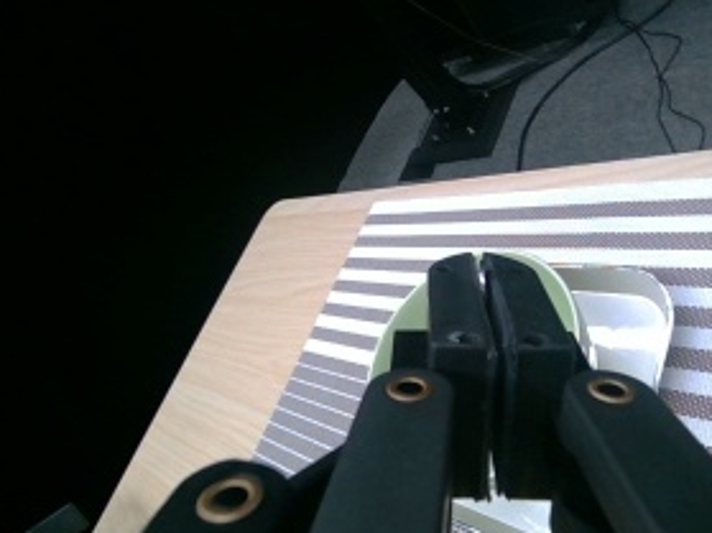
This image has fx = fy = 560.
### What depth does the camera see the spot at pixel x=460, y=8 at? Use cm.
approx. 165.7 cm

### What's the depth of the spot at pixel x=598, y=271 in this frame? Use cm.
approx. 29.9 cm

### Tell me how far into the scene the spot at pixel x=539, y=332 sits, measured from the camera. Use cm.
approx. 7.7 cm

### Is the spot at pixel x=626, y=299 nearer the camera than the spot at pixel x=567, y=235, or is it the reverse?
the spot at pixel x=626, y=299

### I need to know which is nearer the camera, the spot at pixel x=281, y=240 or the spot at pixel x=705, y=363.
the spot at pixel x=705, y=363

### Measure how far the spot at pixel x=460, y=8 and the spot at pixel x=626, y=299 are from each other. Use cm.
approx. 159.7 cm

### Estimate, in the real 3D scene, the distance from the spot at pixel x=567, y=235 to the spot at pixel x=705, y=363. Use cm.
approx. 12.0 cm

